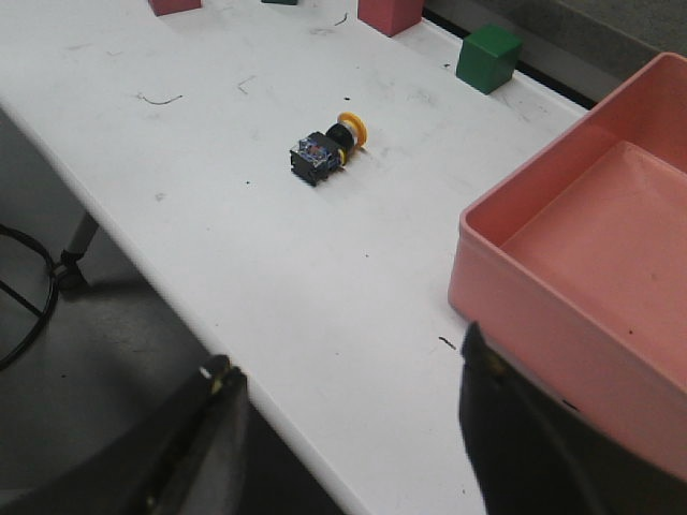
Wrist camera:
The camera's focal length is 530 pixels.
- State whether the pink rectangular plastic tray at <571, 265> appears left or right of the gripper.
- I'm going with right.
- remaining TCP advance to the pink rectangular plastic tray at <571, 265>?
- The pink rectangular plastic tray at <571, 265>: 0.327 meters.
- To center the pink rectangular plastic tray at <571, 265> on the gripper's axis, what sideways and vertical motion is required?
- Shift 0.194 meters to the right and 0.107 meters down.
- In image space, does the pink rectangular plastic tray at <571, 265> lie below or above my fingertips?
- The pink rectangular plastic tray at <571, 265> appears above the fingertips in the photo.
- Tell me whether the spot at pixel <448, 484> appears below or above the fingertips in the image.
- In the image, the spot at pixel <448, 484> is below the fingertips.
